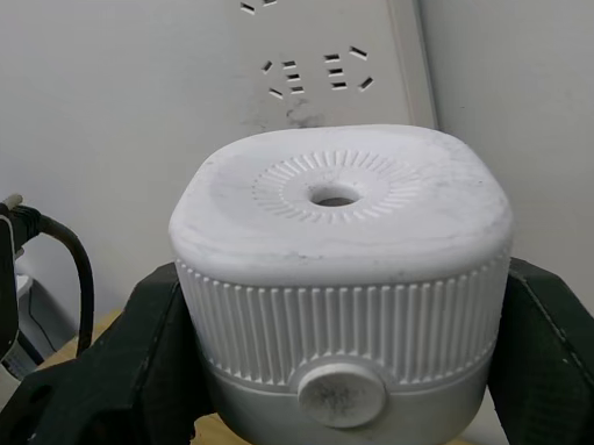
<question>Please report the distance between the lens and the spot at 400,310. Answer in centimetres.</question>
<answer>6.2</answer>
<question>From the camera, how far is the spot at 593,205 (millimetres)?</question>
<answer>201</answer>
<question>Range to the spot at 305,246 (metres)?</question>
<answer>0.062</answer>
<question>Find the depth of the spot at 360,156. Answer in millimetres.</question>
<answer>92</answer>
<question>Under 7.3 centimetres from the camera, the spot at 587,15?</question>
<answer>no</answer>
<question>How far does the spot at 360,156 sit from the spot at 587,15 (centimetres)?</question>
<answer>13.6</answer>
